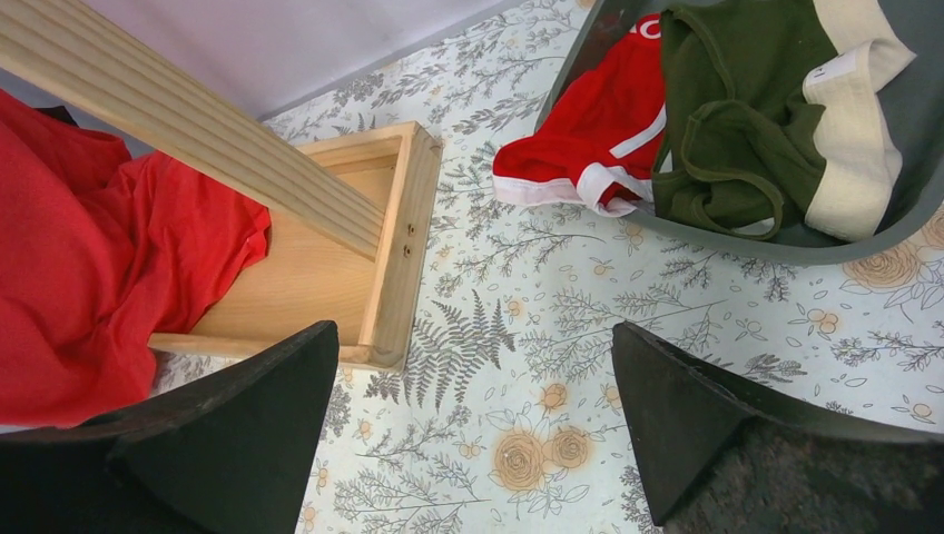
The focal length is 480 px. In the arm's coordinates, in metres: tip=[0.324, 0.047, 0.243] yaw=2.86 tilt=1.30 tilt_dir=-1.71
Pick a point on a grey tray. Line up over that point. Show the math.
Grey tray: pixel (913, 95)
Spot straight below the gripper: (628, 407)
Offset right in the picture ≈ 0.210 m
Offset up in the picture ≈ 0.190 m
Picture right, in the arm's axes = (cos(yaw), sin(yaw)) = (cos(2.86), sin(2.86)) = (-0.961, 0.278)
Picture up, in the arm's axes = (-sin(yaw), cos(yaw)) = (-0.278, -0.961)
Move = offset right × picture right + offset up × picture up = 0.210 × (-0.961, 0.278) + 0.190 × (-0.278, -0.961) = (-0.255, -0.124) m
Target = tip + move = (0.324, 0.047) + (-0.255, -0.124) = (0.069, -0.077) m
Distance to move = √((-0.255)² + (-0.124)²) = 0.284 m
Lined up before the move (within 0.02 m)? 0.284 ≥ 0.02, so no
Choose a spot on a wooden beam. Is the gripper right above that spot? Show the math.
Wooden beam: pixel (70, 52)
Spot straight below the gripper: (628, 407)
Offset right in the picture ≈ -0.208 m
Offset up in the picture ≈ 0.160 m
Picture right, in the arm's axes = (cos(yaw), sin(yaw)) = (cos(2.86), sin(2.86)) = (-0.961, 0.278)
Picture up, in the arm's axes = (-sin(yaw), cos(yaw)) = (-0.278, -0.961)
Move = offset right × picture right + offset up × picture up = -0.208 × (-0.961, 0.278) + 0.160 × (-0.278, -0.961) = (0.155, -0.212) m
Target = tip + move = (0.324, 0.047) + (0.155, -0.212) = (0.479, -0.165) m
Distance to move = √(0.155² + (-0.212)²) = 0.263 m
Lined up (within 0.02 m)? 0.263 ≥ 0.02, so no
